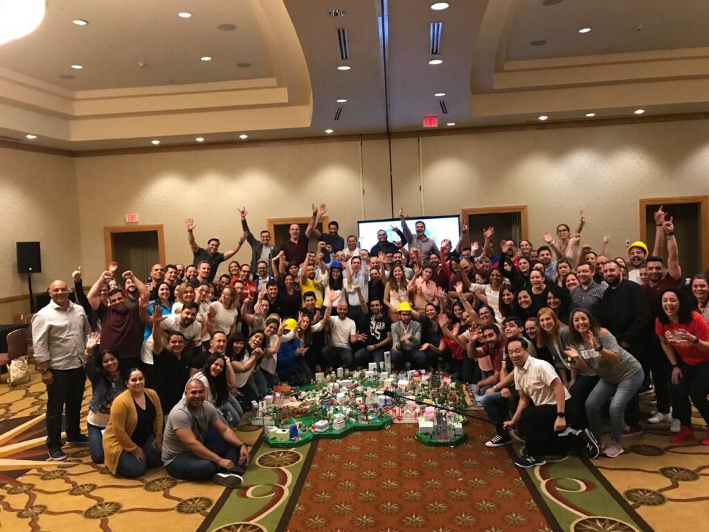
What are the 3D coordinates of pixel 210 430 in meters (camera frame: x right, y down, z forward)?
(-1.17, 1.34, 4.34)

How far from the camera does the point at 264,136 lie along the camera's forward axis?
1051 centimetres

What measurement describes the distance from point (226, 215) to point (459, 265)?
5.90 meters

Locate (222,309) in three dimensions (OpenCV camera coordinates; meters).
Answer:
(-1.50, 0.50, 6.07)

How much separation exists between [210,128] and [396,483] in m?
7.93

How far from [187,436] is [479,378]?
11.5 feet

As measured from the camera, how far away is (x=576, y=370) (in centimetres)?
460

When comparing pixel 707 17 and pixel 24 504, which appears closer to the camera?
pixel 24 504

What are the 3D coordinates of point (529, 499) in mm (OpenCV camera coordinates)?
(1182, 1581, 3615)

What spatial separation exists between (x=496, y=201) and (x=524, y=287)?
484 cm

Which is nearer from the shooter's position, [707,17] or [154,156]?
[707,17]

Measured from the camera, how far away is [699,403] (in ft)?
14.1

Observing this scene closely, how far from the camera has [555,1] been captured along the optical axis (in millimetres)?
6543

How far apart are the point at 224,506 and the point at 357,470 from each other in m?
1.04

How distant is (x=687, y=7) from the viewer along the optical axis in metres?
6.91

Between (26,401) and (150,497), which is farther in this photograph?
(26,401)

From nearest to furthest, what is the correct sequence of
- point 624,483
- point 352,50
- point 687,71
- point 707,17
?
point 624,483, point 352,50, point 707,17, point 687,71

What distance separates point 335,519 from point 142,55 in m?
7.14

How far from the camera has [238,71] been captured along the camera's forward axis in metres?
8.85

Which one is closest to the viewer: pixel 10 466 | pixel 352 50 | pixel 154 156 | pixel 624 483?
pixel 624 483

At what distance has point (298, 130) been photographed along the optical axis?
10.2 meters

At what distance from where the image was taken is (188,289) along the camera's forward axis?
17.8 ft

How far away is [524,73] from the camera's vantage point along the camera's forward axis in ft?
29.9
